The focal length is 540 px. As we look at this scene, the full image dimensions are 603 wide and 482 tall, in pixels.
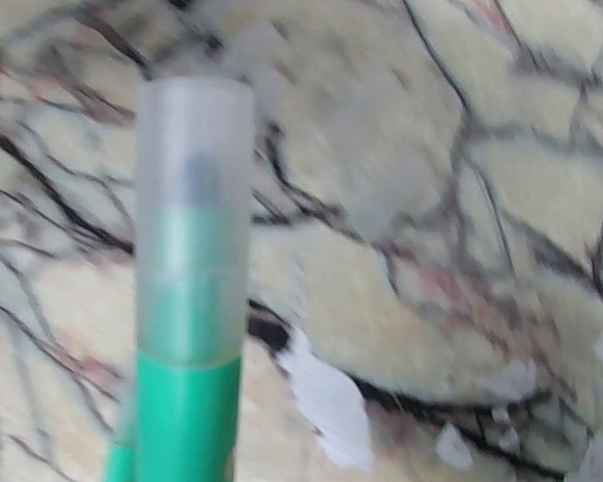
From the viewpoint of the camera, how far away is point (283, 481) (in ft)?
0.565

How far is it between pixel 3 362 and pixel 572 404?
0.233 m

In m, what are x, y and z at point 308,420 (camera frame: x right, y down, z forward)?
(0.004, 0.060, 0.177)

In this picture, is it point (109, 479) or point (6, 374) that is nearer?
point (109, 479)

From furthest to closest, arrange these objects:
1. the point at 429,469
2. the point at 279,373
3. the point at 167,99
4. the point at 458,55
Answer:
the point at 458,55
the point at 279,373
the point at 429,469
the point at 167,99

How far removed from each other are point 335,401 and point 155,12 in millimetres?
202

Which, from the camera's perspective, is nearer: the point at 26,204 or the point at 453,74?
the point at 453,74

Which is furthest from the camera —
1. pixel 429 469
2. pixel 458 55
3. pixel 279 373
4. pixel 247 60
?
pixel 247 60

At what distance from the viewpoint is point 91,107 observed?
0.784 ft

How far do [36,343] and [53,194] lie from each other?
69mm

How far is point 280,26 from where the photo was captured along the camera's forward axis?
22.8cm

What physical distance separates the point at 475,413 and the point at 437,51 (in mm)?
140

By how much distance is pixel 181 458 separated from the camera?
65 millimetres

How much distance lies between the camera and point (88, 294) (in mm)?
209

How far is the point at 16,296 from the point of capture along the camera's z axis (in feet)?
0.714

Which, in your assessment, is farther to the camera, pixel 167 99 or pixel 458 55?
pixel 458 55

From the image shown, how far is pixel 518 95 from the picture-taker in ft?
0.641

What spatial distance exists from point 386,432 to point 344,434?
0.015 meters

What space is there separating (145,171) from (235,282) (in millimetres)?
18

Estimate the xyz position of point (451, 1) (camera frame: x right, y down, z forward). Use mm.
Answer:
(72, -107, 214)

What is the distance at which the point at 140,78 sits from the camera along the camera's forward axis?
0.237 metres

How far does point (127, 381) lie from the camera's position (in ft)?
0.639

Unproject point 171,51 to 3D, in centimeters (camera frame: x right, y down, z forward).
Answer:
(-5.7, -9.0, 23.7)
